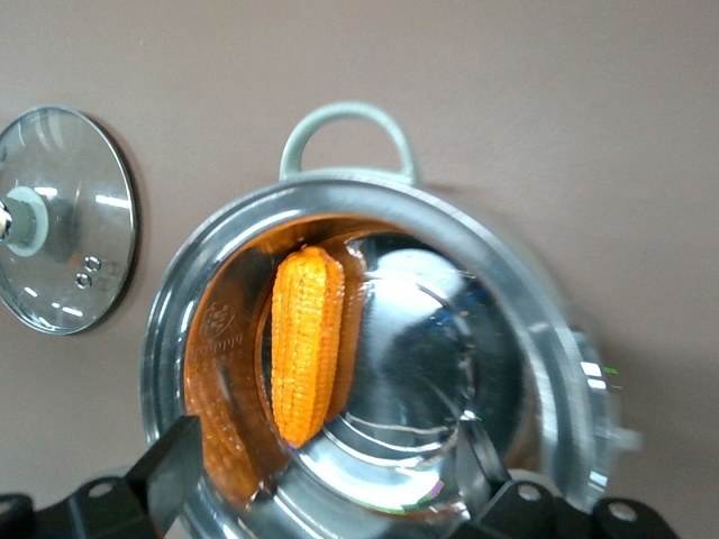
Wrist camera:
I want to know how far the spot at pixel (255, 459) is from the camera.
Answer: 28.8 centimeters.
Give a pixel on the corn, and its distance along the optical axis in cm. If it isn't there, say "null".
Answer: (307, 344), 27.0 centimeters
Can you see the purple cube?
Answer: No.
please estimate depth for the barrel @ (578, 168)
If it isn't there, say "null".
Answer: null
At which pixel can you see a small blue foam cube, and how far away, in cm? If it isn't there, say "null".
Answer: null
